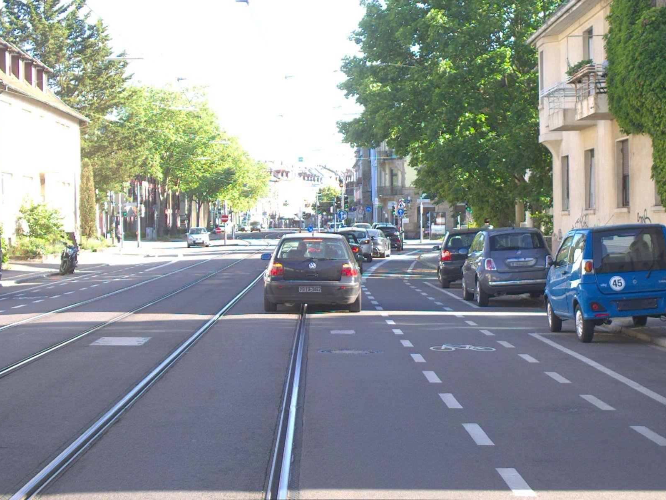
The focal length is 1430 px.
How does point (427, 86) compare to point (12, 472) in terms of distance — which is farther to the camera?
point (427, 86)

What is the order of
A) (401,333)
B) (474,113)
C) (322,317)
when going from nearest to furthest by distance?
(401,333)
(322,317)
(474,113)

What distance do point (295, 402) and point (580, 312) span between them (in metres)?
8.07

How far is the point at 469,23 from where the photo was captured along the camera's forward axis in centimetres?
4405

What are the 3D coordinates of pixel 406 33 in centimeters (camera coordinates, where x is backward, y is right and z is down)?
(-4637, 239, -700)

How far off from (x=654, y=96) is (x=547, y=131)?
1725 cm

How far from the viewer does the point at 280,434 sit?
10.6m

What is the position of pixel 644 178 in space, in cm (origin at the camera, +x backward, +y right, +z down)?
(-3116, 682, -154)

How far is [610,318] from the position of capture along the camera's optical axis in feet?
60.9

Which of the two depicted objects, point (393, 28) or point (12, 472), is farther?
point (393, 28)

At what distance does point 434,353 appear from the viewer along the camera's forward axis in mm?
17316

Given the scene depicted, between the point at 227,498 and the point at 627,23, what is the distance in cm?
2348

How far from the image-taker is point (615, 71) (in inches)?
1214

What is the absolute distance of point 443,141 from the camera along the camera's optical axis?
45379mm

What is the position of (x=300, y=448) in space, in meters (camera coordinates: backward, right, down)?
(-9.86, -0.23, 1.36)

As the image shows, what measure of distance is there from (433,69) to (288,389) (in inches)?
1296

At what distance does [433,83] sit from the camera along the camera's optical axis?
45027mm

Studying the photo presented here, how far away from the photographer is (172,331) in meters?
20.5

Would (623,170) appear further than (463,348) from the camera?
Yes

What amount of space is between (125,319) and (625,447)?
14473 millimetres

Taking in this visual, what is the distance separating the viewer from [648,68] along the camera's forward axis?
2645 centimetres

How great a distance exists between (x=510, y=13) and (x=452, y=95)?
315 centimetres

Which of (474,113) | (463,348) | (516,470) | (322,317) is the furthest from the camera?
(474,113)
